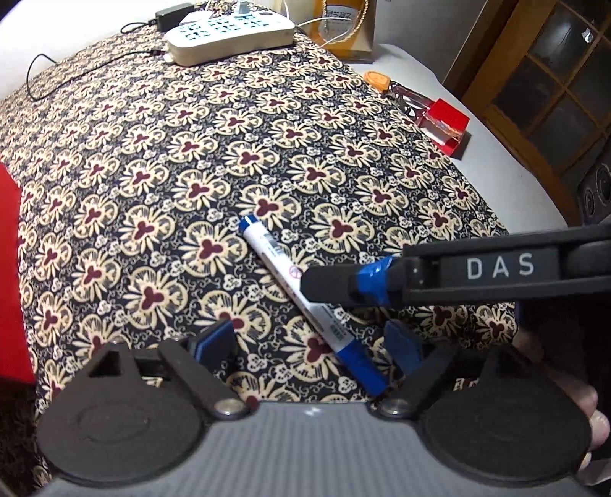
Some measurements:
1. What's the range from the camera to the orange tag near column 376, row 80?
That's 51.0 centimetres.
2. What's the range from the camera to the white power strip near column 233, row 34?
That's 26.0 centimetres.
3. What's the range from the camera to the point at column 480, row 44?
That's 81.5 centimetres.
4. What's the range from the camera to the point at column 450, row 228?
That's 22.0 centimetres.
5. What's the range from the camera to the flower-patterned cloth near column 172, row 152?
That's 20.5 centimetres.
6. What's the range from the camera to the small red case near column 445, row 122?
That's 45.4 centimetres.
